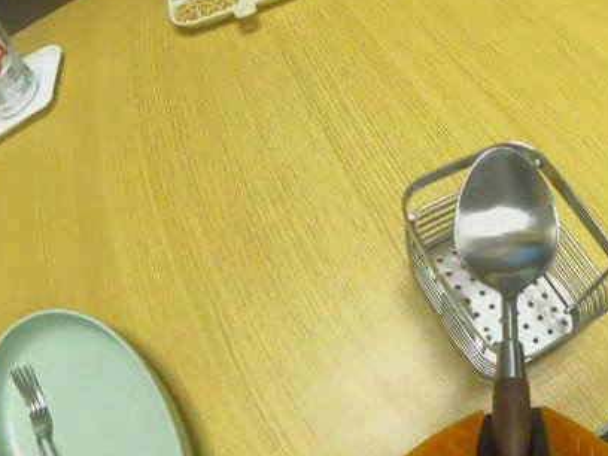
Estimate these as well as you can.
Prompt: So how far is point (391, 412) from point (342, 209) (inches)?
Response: 6.1 inches.

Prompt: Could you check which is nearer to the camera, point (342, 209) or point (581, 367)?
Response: Point (581, 367).

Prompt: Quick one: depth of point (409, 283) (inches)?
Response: 11.5 inches.

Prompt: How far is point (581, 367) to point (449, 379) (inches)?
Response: 3.1 inches.

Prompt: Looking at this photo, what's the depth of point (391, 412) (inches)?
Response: 10.1 inches.

